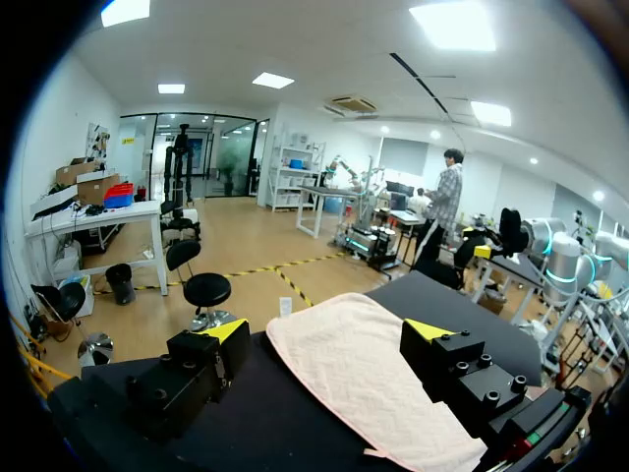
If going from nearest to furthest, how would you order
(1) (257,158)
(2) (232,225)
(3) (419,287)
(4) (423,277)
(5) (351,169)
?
(3) (419,287)
(4) (423,277)
(5) (351,169)
(2) (232,225)
(1) (257,158)

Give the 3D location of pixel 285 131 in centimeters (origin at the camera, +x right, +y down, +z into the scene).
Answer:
(-67.5, -205.3, 339.1)

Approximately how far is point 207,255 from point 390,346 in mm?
2086

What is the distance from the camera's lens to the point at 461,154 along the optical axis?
1.804m

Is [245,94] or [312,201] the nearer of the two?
[245,94]

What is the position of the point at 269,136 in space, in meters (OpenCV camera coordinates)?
(-0.961, -1.960, 3.375)

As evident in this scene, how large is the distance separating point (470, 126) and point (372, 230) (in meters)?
2.311

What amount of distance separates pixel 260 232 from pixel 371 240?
1.496 m

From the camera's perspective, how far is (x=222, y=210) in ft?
10.971

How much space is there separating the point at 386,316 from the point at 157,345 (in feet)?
4.277

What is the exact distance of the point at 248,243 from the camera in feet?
7.955

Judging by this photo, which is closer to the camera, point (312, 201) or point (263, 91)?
point (263, 91)

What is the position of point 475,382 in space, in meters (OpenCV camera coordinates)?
(0.056, 0.051, 0.048)

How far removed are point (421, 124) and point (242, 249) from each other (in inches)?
134.62

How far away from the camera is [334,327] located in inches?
17.62

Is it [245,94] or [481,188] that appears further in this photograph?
[481,188]

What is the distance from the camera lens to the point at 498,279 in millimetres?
2173

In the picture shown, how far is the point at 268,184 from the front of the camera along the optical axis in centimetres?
377.8

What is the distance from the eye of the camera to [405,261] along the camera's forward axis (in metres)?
2.828

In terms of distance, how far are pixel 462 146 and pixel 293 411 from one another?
179.02 inches

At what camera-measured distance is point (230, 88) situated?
7.953ft

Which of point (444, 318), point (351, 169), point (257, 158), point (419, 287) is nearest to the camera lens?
point (444, 318)

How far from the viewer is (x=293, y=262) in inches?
88.02
